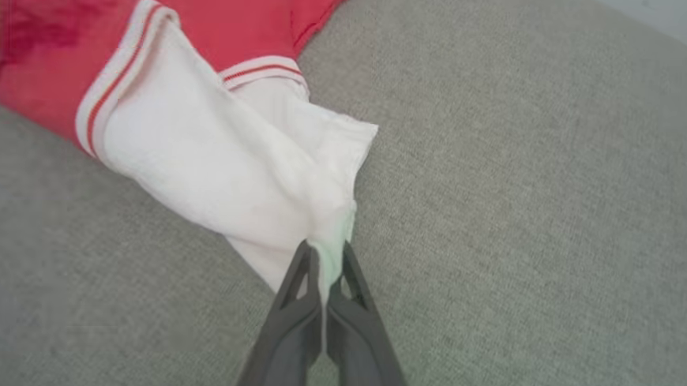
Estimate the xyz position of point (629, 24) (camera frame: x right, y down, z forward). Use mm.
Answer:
(223, -131, 308)

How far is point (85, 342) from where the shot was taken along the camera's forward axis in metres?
0.132

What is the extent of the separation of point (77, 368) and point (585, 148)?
248 mm

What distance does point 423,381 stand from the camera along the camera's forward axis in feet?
0.470

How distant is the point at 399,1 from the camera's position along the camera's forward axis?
0.798 feet

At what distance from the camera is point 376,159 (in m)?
0.181

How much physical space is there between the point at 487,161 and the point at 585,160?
0.186 ft

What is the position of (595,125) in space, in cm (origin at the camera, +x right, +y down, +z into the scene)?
(14.0, -3.8, 22.3)

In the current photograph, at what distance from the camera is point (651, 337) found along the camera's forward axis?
167mm

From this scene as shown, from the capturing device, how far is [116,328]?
13.6 cm

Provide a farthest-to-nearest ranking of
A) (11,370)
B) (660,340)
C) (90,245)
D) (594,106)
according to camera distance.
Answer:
(594,106) → (660,340) → (90,245) → (11,370)

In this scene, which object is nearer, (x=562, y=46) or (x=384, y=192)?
(x=384, y=192)

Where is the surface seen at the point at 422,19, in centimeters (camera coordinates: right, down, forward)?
(4.8, -10.6, 23.8)

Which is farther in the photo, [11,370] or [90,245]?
[90,245]

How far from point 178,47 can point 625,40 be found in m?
0.310

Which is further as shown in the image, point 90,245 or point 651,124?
point 651,124

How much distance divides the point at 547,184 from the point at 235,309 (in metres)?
0.154

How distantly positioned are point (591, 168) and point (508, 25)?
4.37 inches

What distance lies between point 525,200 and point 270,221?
124 millimetres

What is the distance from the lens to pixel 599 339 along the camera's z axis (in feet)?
0.531

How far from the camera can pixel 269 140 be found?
0.424ft

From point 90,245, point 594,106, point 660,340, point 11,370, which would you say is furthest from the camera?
point 594,106

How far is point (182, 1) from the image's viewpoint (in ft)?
0.574
